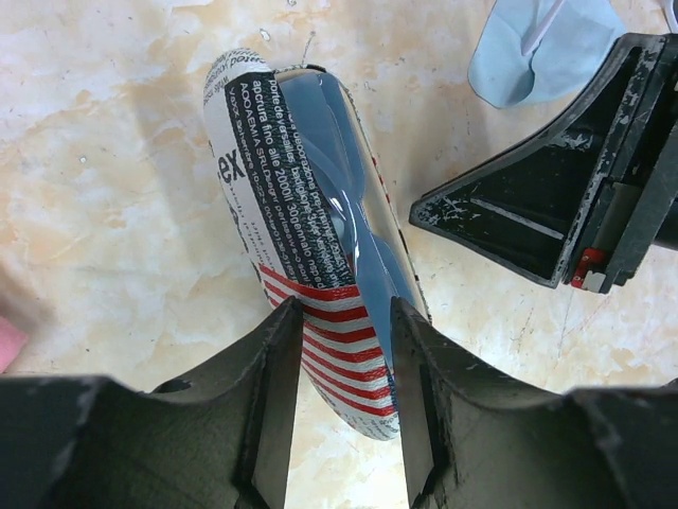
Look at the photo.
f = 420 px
Q1. is pixel (100, 291) more distant from the lens than pixel (366, 388)
Answer yes or no.
A1. yes

Q2. What depth would a depth sensor at the camera report for pixel (1, 190)?
A2. Close to 6.4 inches.

Q3. Give me the depth of pixel (444, 64).
A3. Approximately 9.6 inches.

Q4. Tell me if pixel (305, 97) is nearer to the camera than 10 inches. Answer yes or no.
A4. yes

Q5. Guess how far pixel (91, 154) is from the lens.
A5. That's 6.9 inches.

